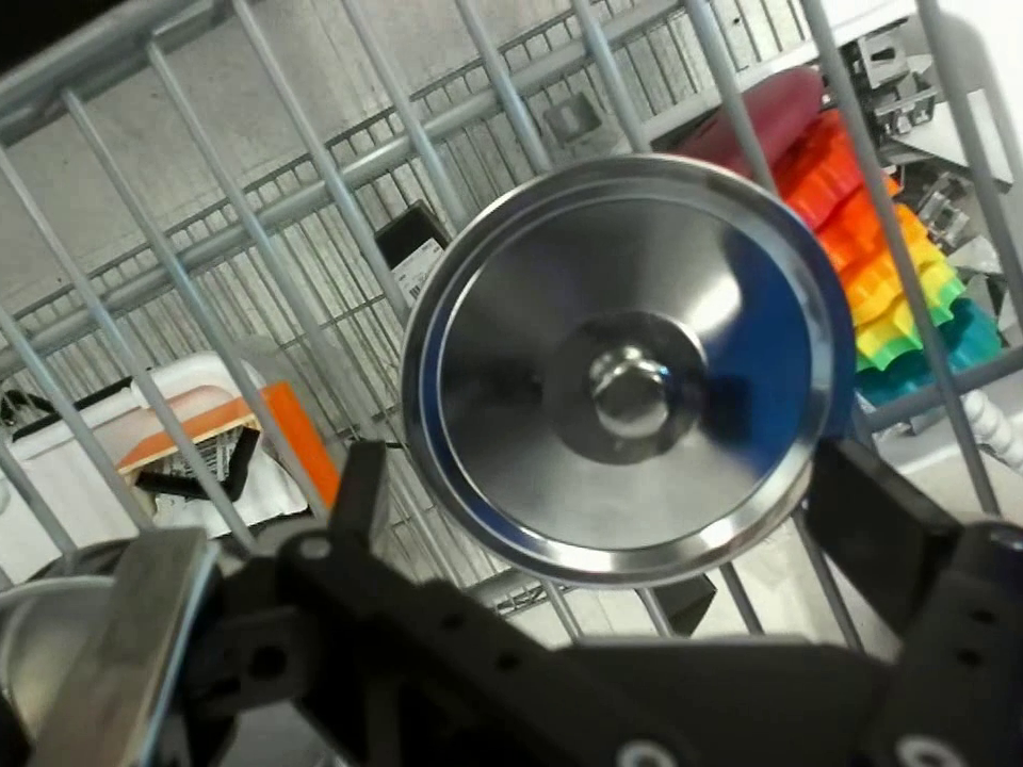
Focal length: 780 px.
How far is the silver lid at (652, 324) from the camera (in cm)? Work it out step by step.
Physical size ≈ 10.2 cm
Edges: (512, 562), (740, 178)
Size in pixels = √((740 − 512)² + (562 − 178)²) = 447 px
Distance from the camera = focal length × physical size / size in pixels = 780 × 10.2 / 447 = 17.8 cm
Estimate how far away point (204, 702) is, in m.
0.087
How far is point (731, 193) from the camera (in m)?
0.167
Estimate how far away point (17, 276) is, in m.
0.903
